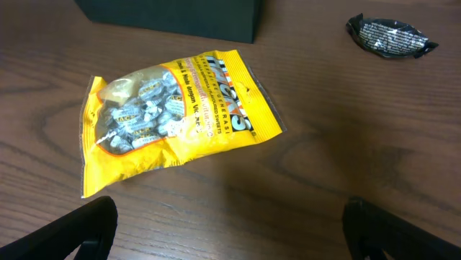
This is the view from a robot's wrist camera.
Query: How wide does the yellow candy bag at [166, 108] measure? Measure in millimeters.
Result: 88 mm
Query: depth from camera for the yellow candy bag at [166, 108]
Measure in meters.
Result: 0.191 m
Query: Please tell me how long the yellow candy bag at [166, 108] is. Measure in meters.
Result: 0.164 m
